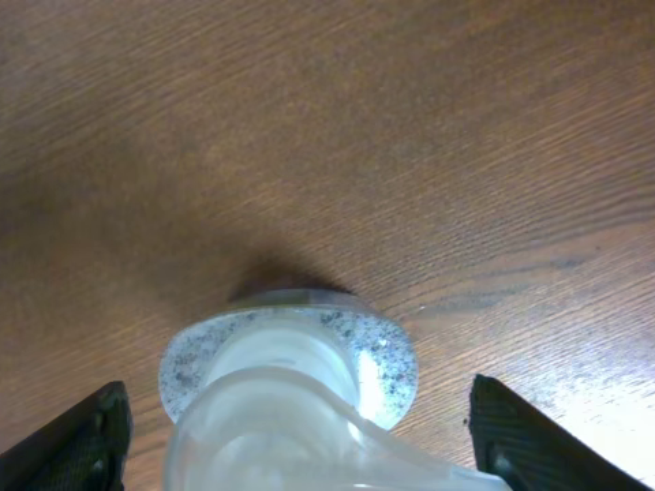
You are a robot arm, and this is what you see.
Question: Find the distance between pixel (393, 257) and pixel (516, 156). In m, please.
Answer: 0.084 m

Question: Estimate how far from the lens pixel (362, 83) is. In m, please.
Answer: 0.243 m

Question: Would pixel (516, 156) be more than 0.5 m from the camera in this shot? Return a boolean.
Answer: false

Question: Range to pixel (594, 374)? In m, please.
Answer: 0.241 m

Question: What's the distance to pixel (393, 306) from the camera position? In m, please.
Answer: 0.238 m

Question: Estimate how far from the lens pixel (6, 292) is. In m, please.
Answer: 0.230 m

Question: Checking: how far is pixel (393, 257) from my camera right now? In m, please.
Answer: 0.239 m

